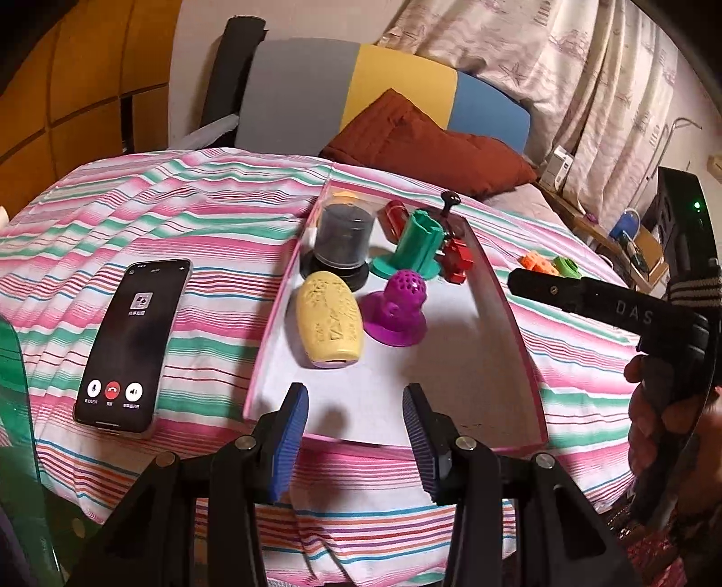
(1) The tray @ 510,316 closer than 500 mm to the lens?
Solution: yes
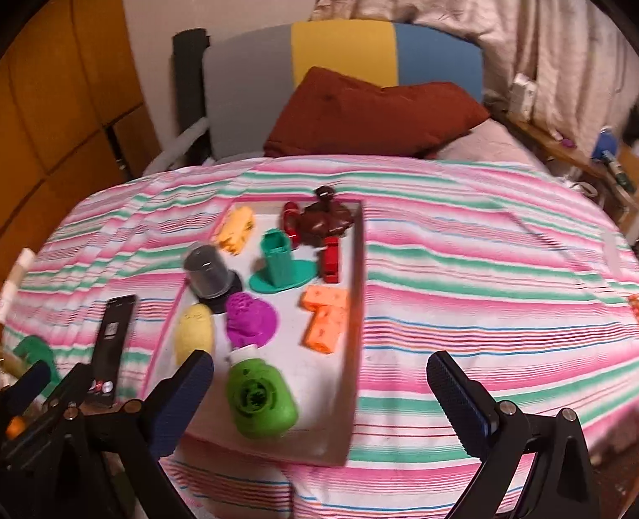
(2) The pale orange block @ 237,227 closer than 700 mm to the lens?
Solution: yes
